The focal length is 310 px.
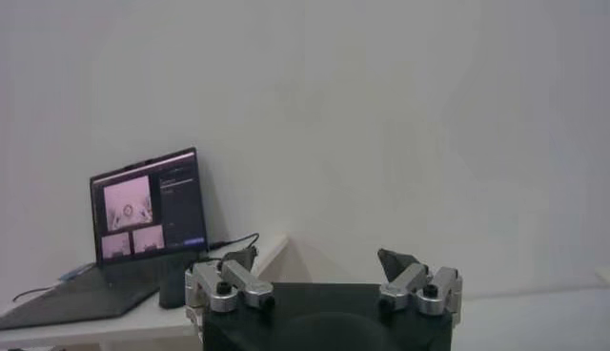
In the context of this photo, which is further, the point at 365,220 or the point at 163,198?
the point at 163,198

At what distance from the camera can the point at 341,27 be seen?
2.147 feet

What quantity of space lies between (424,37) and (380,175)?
0.285 meters

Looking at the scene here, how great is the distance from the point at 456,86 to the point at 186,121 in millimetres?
621

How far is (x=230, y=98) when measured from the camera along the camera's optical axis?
2.446ft

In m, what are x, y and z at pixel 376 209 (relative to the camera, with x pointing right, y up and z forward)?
(0.152, -0.070, 0.680)

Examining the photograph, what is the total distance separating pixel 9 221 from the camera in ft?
3.334

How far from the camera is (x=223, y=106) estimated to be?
75.3 centimetres

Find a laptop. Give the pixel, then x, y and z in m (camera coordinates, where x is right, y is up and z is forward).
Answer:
(148, 215), at (-0.407, -0.098, 0.802)

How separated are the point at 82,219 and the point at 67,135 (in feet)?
0.818

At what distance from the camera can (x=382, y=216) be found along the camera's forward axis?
0.678 meters

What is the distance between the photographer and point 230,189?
775mm

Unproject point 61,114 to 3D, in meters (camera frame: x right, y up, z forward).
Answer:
(-0.709, 0.179, 0.898)

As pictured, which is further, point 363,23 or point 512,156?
point 363,23

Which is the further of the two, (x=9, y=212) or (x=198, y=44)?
(x=9, y=212)

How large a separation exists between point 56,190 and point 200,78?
0.598 m

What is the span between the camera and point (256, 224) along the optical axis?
0.766 meters

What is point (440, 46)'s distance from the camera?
1.992 feet
